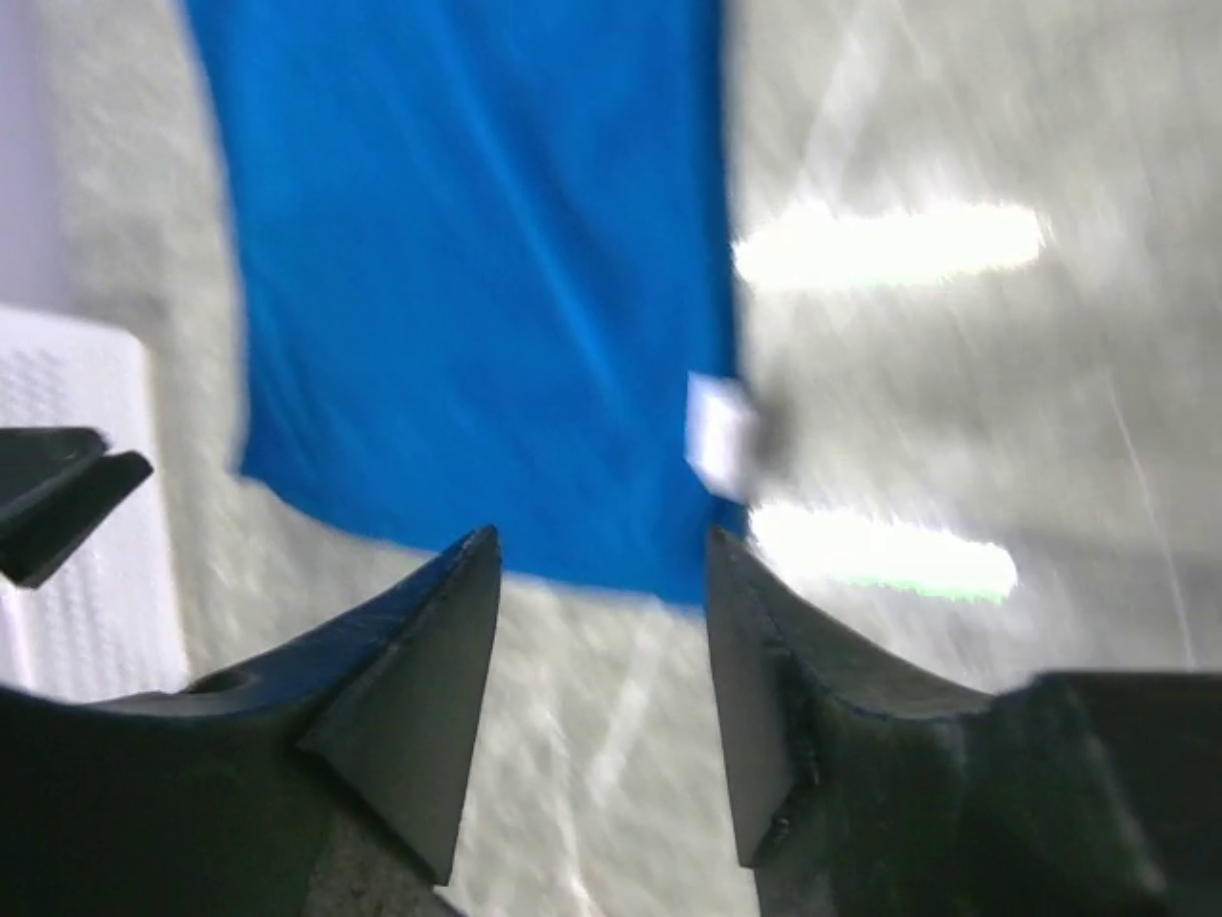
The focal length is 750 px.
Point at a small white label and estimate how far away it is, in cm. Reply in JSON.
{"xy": [722, 421], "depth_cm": 21.4}
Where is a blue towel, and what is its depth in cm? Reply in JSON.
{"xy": [478, 190], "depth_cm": 26.9}
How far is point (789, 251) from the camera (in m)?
0.20
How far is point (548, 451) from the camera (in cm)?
26.5
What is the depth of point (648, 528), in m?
0.24
